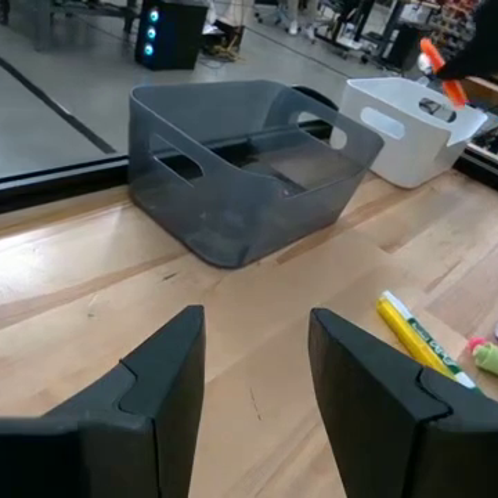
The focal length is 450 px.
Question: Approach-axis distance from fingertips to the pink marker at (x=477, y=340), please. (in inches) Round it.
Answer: Around 8 inches to go.

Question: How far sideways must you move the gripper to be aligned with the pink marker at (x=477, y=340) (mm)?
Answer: Maybe 177 millimetres to the right.

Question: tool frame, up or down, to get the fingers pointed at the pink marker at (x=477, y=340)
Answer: The gripper should go down.

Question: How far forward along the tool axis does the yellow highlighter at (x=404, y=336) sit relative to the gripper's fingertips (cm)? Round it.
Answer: Something like 18 centimetres.

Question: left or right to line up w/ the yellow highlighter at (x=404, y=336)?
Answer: Right!

